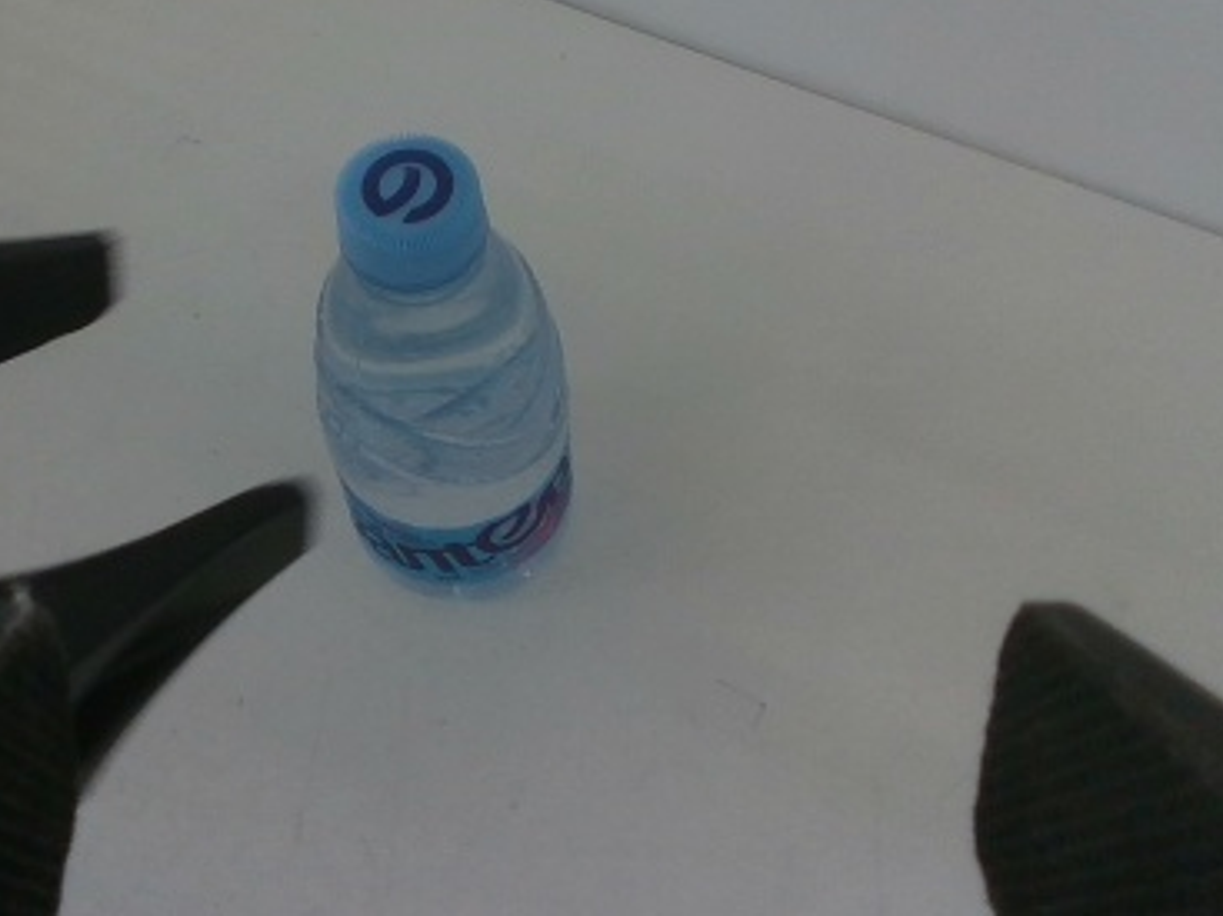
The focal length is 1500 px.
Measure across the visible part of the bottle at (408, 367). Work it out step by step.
True span ≈ 6.0 cm
Opposite edges: (319, 374), (562, 357)
Span in the image = √((562 - 319)² + (374 - 357)²) = 244 px
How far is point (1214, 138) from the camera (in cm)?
47.2
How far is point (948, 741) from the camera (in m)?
0.408
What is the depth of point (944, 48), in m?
0.496
